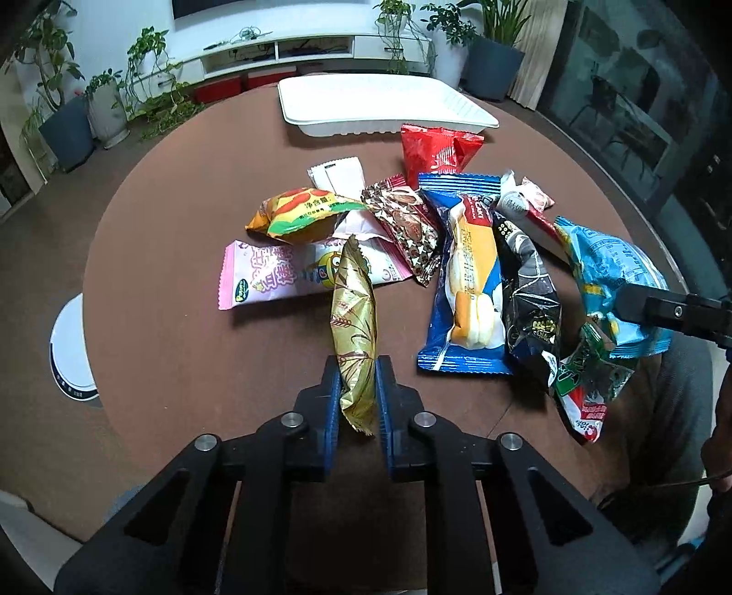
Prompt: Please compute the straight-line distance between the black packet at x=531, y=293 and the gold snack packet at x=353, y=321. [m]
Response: Approx. 0.128 meters.

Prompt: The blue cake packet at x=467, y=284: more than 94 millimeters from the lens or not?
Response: Yep.

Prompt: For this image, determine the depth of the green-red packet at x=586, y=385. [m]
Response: Approx. 0.139 meters.

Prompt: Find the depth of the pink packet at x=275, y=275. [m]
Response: Approx. 0.165 meters.

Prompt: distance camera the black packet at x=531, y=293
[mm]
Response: Approx. 162 millimeters.

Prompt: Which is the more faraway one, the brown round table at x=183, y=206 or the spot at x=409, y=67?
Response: The spot at x=409, y=67.

